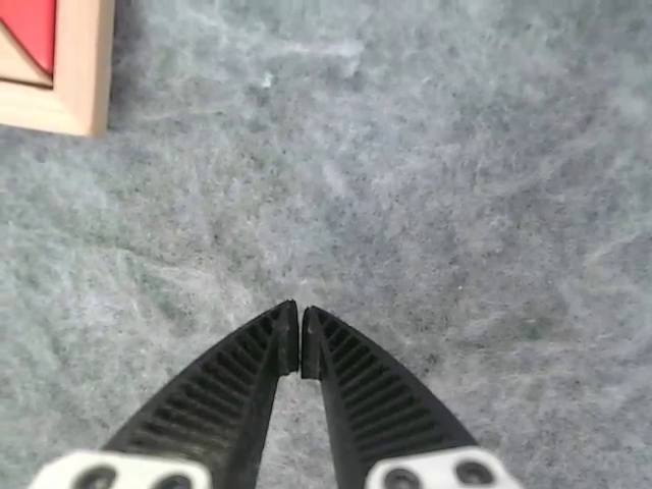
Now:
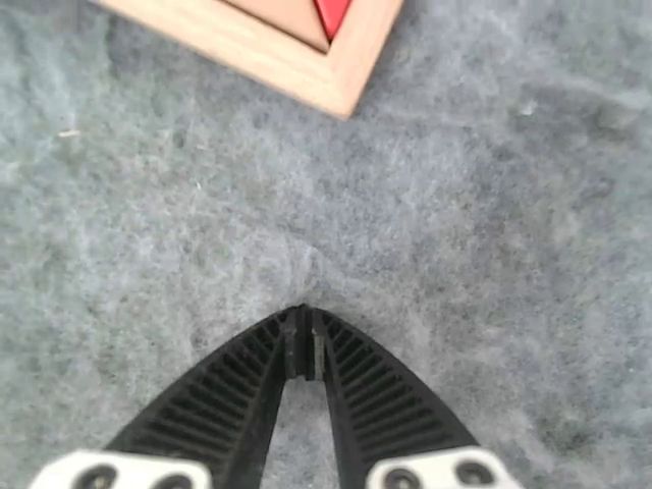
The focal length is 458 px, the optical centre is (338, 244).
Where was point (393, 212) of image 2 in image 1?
[185, 201]
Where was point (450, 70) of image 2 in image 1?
[187, 67]
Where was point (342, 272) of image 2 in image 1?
[158, 263]
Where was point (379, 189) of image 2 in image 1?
[166, 186]
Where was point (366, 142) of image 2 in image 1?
[138, 148]
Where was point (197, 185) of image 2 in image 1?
[8, 223]
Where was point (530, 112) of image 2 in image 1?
[269, 83]
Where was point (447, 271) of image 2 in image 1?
[251, 240]
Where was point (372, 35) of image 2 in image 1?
[83, 62]
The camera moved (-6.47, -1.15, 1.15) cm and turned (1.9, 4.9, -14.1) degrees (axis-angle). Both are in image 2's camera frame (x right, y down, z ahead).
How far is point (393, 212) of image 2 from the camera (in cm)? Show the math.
In image 1: (185, 201)
Lens distortion: small
Without the rotation = (185, 201) rotated by (-1.9, -4.9, 14.1) degrees = (155, 173)
Disparity in x = 155 - 393 = -238 px
Pixels from centre = 155 - 338 = -183 px
Depth = (focal length * move right - pixels from centre * move ahead) / disparity = (458 * (-6.47) - (-183) * 1.15) / (-238) = (-2963.26 - (-210.45)) / (-238) = -2752.81 / (-238) = 11.6 cm
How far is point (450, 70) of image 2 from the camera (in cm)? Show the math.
In image 1: (187, 67)
Lens distortion: small
Without the rotation = (187, 67) rotated by (-1.9, -4.9, 14.1) degrees = (192, 43)
Disparity in x = 192 - 450 = -258 px
Pixels from centre = 192 - 338 = -146 px
Depth = (focal length * move right - pixels from centre * move ahead) / disparity = (458 * (-6.47) - (-146) * 1.15) / (-258) = (-2963.26 - (-167.9)) / (-258) = -2795.36 / (-258) = 10.8 cm
